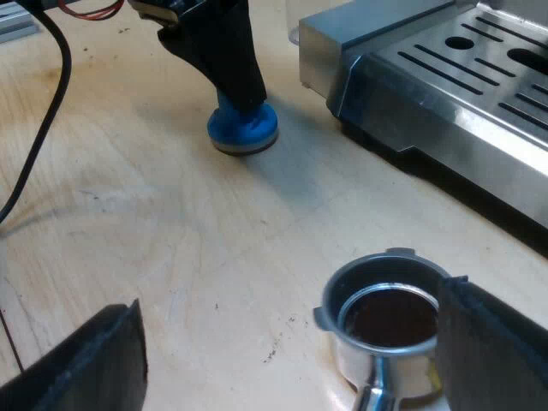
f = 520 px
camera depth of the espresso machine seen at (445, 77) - 323mm
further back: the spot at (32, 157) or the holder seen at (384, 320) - the spot at (32, 157)
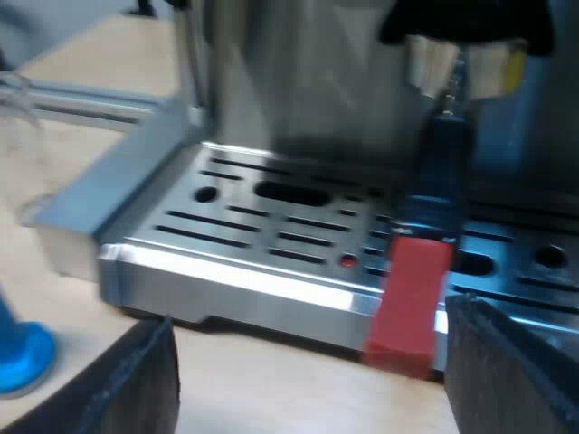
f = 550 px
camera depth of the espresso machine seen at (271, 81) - 379mm
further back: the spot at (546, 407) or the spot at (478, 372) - the spot at (478, 372)
